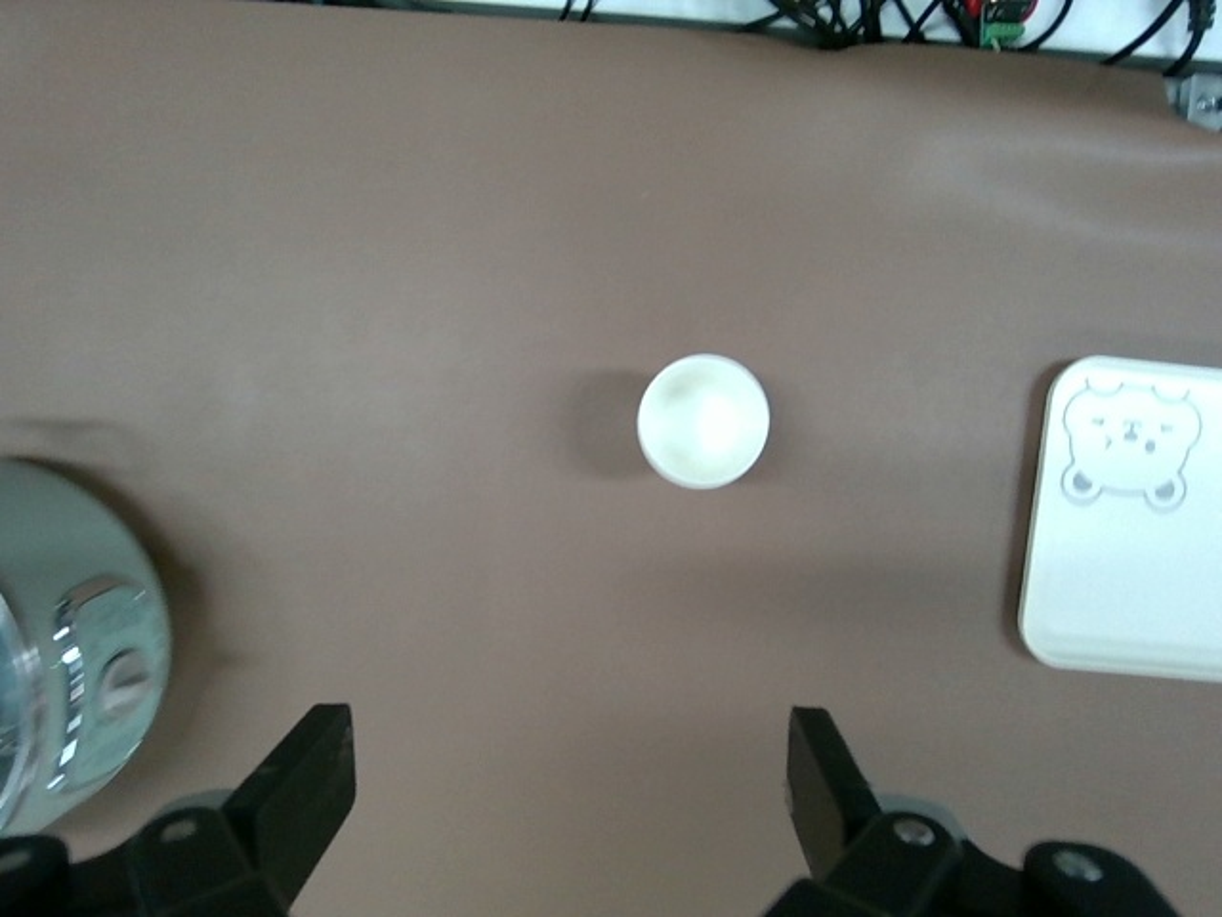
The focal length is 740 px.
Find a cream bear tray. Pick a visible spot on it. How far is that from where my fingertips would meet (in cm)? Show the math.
Where the fingertips would meet: pixel (570, 746), depth ≈ 16.4 cm
Cream bear tray: pixel (1121, 583), depth ≈ 53.4 cm
Ahead = object depth − fingertip depth = 53.4 − 16.4 = 37.0 cm
Right of the fingertips ≈ 37.7 cm
Down from the fingertips ≈ 2.3 cm
Total distance = √(ahead² + right² + down²) = √(37.0² + 37.7² + 2.3²) = 52.9 cm
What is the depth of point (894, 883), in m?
0.095
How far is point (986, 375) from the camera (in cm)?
52.5
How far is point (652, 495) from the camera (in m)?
0.522
